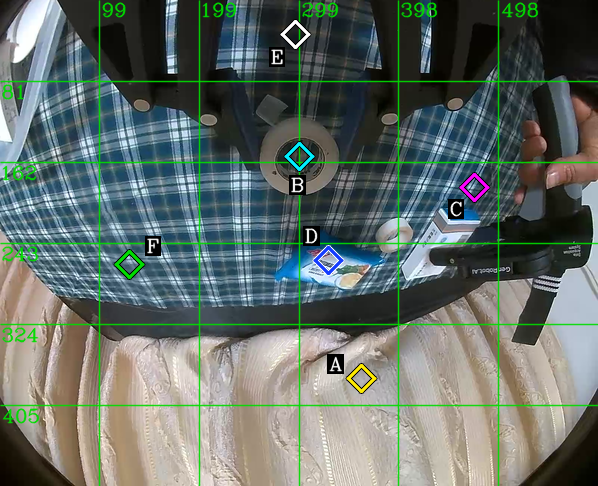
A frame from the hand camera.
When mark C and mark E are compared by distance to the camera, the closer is mark E.
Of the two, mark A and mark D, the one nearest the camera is mark D.
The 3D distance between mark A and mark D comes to 29 cm.
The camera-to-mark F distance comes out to 19 cm.
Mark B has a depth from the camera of 15 cm.
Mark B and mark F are 20 cm apart.
